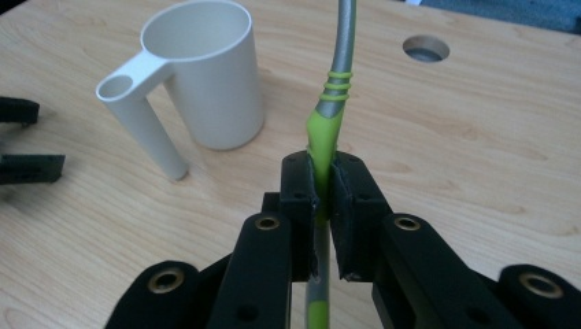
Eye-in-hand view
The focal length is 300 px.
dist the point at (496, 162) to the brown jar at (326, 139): Not in frame.
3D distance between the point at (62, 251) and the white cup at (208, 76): 171 millimeters.
